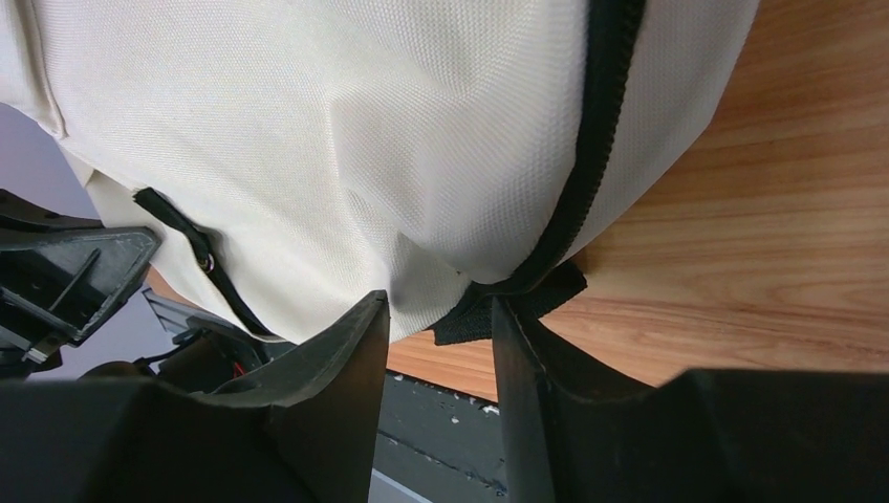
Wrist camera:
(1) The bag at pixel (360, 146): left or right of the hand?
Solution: left
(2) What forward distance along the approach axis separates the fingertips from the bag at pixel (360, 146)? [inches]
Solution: 1.0 inches
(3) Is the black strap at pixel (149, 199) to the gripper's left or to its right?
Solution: left
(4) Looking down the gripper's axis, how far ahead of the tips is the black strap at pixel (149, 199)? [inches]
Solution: 2.9 inches
